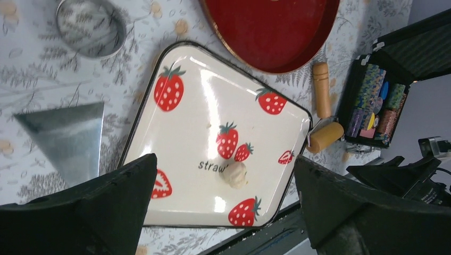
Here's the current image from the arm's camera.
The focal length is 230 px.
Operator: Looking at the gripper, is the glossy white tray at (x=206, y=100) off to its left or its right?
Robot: left
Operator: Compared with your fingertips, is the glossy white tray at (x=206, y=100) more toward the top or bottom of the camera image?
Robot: top
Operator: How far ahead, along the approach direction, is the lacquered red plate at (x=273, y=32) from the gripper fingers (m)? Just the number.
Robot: 0.289
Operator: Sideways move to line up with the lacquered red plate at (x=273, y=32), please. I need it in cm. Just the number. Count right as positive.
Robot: +7.9
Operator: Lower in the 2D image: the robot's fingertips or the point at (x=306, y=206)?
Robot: the point at (x=306, y=206)
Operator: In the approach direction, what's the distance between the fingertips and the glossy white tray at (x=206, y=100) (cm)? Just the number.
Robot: 17.2
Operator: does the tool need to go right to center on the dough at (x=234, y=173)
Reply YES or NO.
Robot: YES
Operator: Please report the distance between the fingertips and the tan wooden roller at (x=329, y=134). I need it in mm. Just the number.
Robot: 420
